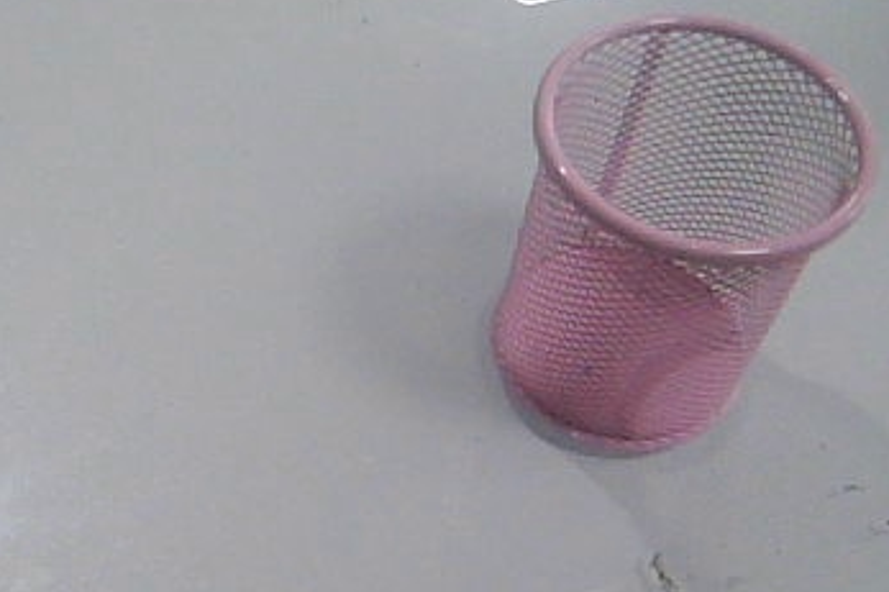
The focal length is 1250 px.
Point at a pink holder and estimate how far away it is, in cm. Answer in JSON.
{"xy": [708, 155], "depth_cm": 37.7}
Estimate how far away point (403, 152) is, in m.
0.46
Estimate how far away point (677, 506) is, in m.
0.38
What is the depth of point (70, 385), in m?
0.40
